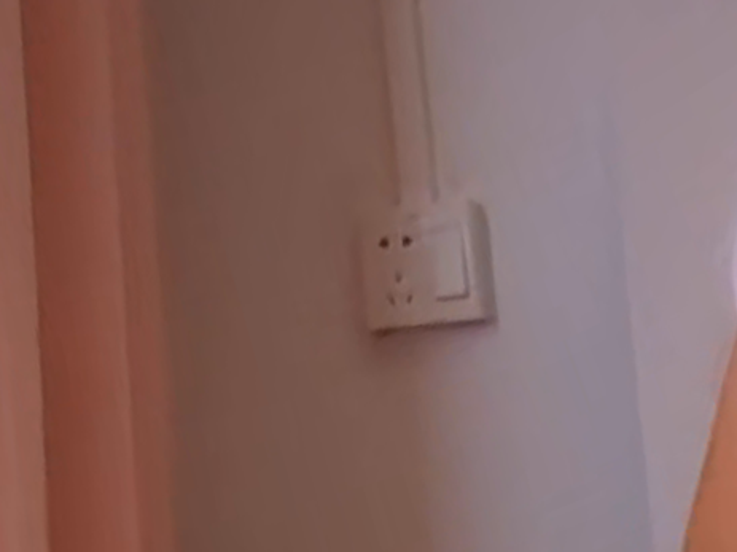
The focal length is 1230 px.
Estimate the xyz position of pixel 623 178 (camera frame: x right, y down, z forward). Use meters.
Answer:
(0.199, -0.076, 0.953)

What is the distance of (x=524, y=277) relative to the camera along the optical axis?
892mm

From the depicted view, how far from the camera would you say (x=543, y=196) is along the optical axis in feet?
2.990

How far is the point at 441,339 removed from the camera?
0.876m

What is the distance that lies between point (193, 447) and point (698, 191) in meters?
0.438

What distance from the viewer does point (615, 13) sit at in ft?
3.344

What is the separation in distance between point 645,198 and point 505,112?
128mm

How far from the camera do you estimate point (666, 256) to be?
0.936 m

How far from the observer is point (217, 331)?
36.41 inches

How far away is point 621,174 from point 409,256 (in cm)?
19.5

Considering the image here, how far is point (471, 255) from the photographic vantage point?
874mm

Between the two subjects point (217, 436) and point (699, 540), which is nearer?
point (699, 540)

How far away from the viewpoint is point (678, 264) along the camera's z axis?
940 millimetres

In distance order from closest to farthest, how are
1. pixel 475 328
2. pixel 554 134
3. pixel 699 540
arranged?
pixel 699 540 < pixel 475 328 < pixel 554 134

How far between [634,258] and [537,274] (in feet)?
0.276

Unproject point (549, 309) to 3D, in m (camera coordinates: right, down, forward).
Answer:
(0.134, 0.025, 0.899)

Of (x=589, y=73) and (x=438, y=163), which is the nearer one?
(x=438, y=163)

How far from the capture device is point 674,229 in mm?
941

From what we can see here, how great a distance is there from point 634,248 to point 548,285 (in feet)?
0.264

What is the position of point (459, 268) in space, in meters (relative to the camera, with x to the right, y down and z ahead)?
(0.065, -0.006, 0.873)

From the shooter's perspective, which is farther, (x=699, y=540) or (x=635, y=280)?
(x=635, y=280)

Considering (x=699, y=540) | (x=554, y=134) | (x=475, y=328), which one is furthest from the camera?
(x=554, y=134)

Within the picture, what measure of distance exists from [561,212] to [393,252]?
0.430 feet
